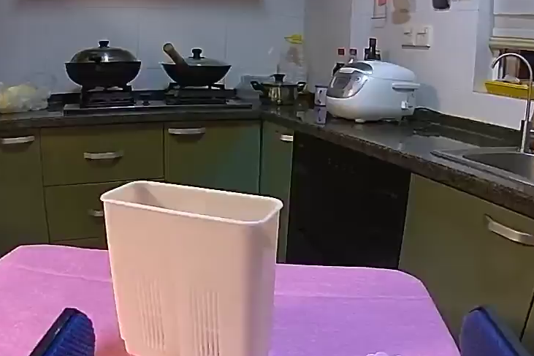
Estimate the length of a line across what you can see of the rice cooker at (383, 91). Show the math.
Physical size ≈ 32.0 cm
Opposite edges: (327, 91), (416, 91)
Apparent size = 416 - 327 = 89 px
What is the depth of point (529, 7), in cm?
127.2
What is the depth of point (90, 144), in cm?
154.9
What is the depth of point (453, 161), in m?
0.977
